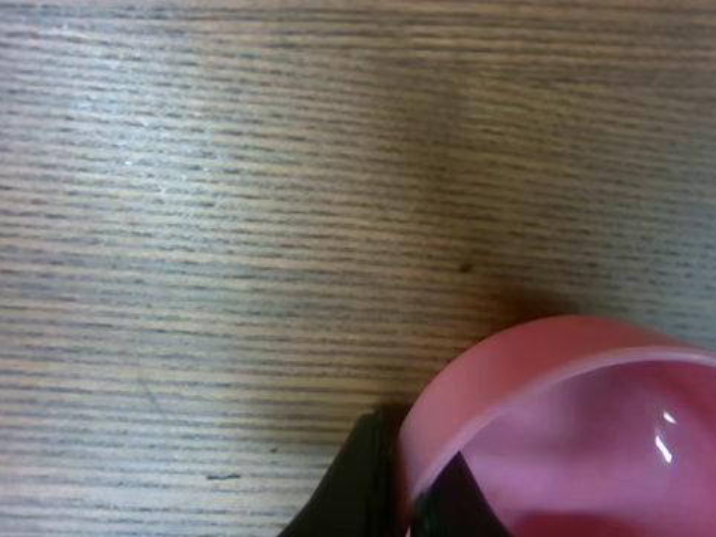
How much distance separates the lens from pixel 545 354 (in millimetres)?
78

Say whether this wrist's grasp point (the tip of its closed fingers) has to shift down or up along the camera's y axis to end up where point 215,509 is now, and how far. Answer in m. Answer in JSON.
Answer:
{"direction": "down", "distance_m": 0.018}

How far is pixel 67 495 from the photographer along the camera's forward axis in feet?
0.351

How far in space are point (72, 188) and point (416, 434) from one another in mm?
78

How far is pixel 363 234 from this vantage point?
9.7cm

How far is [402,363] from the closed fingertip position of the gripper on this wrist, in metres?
0.016

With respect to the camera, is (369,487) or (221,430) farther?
(221,430)

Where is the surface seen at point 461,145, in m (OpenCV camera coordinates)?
(0.020, -0.024, 0.093)

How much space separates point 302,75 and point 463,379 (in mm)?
63

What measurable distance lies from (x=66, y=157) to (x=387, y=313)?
0.067 m

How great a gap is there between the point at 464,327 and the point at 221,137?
0.199 ft

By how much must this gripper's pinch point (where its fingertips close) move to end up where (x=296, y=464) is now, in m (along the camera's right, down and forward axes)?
(-0.022, 0.008, 0.011)

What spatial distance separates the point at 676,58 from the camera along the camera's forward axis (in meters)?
0.089

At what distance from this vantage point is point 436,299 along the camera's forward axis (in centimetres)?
9.8

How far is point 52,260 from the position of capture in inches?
3.86

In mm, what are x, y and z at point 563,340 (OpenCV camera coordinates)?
(36, 13, 81)

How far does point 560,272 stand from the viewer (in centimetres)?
9.7

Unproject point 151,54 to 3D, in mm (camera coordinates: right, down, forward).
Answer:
(-37, -39, 91)

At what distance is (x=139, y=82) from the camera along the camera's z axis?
9.2cm

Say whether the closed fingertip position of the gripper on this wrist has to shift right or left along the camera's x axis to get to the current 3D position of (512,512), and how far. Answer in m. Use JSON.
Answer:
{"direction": "right", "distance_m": 0.026}

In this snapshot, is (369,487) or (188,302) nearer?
(369,487)

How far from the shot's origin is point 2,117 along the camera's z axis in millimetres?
93

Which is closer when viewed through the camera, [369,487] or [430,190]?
[369,487]
